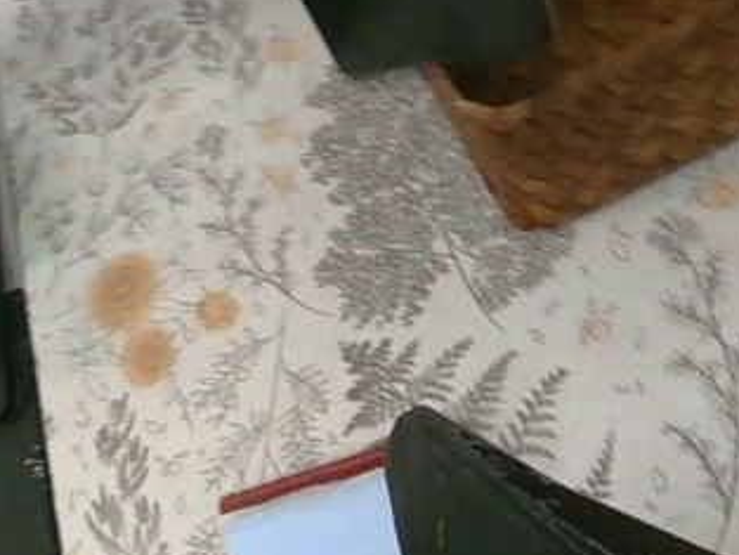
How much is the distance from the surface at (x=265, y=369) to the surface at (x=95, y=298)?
4.2 inches
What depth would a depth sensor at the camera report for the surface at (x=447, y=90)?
14.4 inches
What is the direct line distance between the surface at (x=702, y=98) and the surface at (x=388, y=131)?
5.4 inches
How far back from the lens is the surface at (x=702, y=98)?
14.8 inches
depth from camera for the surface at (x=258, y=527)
15.0 inches
